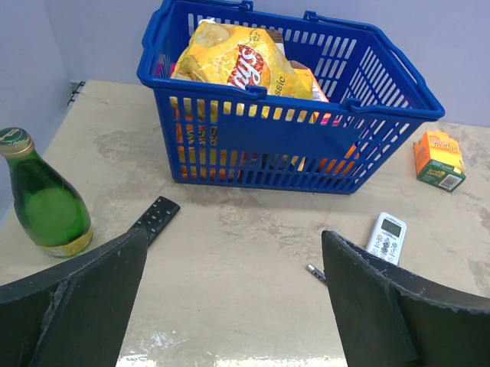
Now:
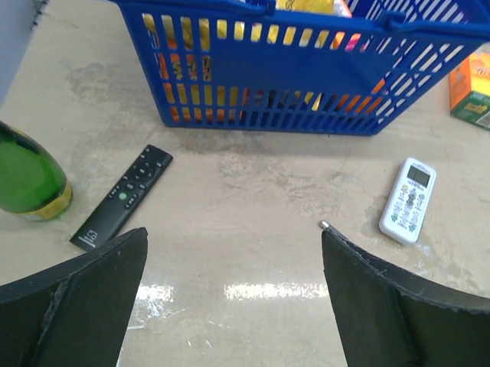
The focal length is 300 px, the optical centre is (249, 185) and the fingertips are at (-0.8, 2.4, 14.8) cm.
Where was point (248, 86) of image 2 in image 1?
[245, 150]
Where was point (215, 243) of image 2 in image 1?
[214, 281]
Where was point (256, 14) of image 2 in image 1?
[253, 98]
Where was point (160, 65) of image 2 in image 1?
[177, 132]
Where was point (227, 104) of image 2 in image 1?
[228, 164]
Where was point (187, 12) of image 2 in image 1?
[202, 96]
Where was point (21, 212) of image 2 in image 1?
[50, 245]
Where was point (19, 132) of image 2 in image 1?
[64, 178]
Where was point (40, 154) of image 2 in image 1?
[75, 198]
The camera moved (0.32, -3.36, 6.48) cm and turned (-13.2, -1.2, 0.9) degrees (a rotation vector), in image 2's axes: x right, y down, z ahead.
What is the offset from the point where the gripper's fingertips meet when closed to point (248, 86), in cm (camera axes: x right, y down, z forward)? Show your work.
In image 1: (245, 150)
Lens distortion: small
Corrected for the turn = (245, 150) rotated by (13.2, 1.2, -0.9) degrees = (250, 77)
Shift in y = 77 − 86 = -9 px, too small to triangulate
Estimated depth ≈ 34.6 cm
Right of the camera ≈ -0.2 cm
Down from the camera ≈ -11.6 cm
Offset = (right, down, depth) − fingertips = (-0.2, -11.6, 34.6) − (-0.8, 2.4, 14.8) = (0.6, -14.0, 19.8) cm
Between the fingers? no
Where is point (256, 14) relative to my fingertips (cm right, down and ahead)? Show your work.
In image 1: (253, 98)
Lens distortion: small
Corrected for the turn = (253, 98) rotated by (13.2, 1.2, -0.9) degrees = (258, 16)
Shift in x = 258 − 256 = 2 px, too small to triangulate
Estimated depth ≈ 24.5 cm
Right of the camera ≈ 0.6 cm
Down from the camera ≈ -14.2 cm
Offset = (right, down, depth) − fingertips = (0.6, -14.2, 24.5) − (-0.8, 2.4, 14.8) = (1.4, -16.6, 9.7) cm
Between the fingers? no
